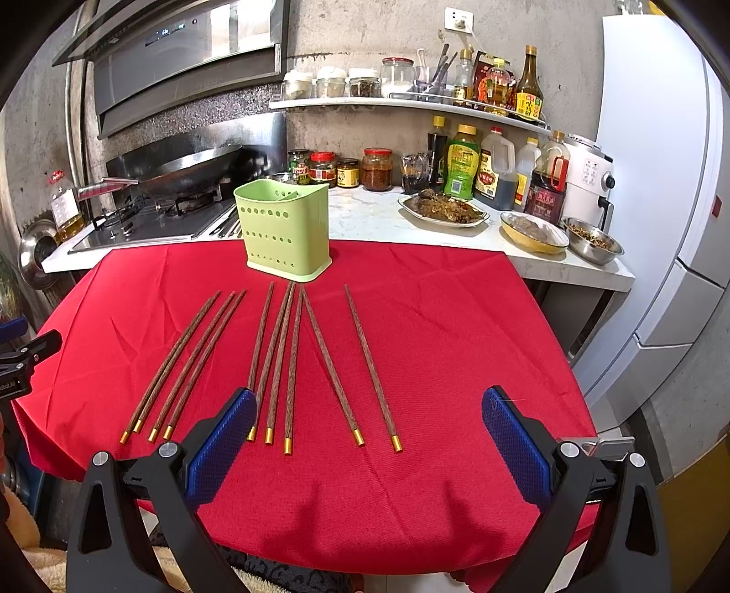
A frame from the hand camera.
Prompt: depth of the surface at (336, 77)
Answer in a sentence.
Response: The camera sees the surface at (336, 77) at a depth of 0.557 metres.

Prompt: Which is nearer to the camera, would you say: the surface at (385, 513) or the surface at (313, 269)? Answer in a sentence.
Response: Of the surface at (385, 513) and the surface at (313, 269), nearest the camera position is the surface at (385, 513).

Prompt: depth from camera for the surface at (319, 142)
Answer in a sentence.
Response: The camera sees the surface at (319, 142) at a depth of 0.772 metres.

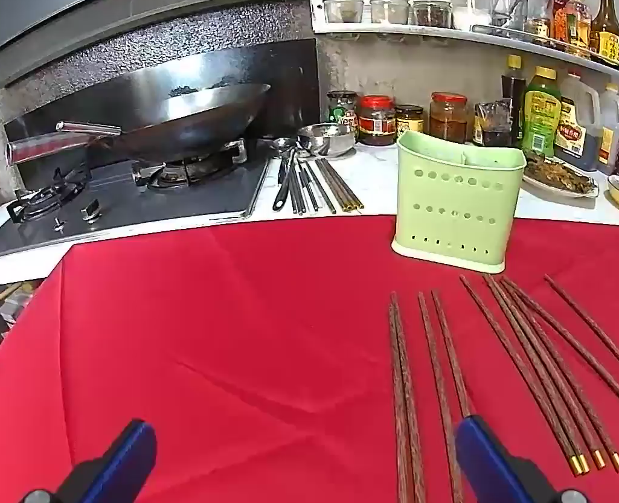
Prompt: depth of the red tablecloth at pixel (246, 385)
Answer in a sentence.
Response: The camera sees the red tablecloth at pixel (246, 385) at a depth of 0.295 metres.

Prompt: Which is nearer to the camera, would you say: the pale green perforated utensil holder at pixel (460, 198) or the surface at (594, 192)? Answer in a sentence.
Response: Of the pale green perforated utensil holder at pixel (460, 198) and the surface at (594, 192), nearest the camera position is the pale green perforated utensil holder at pixel (460, 198).

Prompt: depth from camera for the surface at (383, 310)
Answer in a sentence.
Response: The camera sees the surface at (383, 310) at a depth of 0.363 metres.

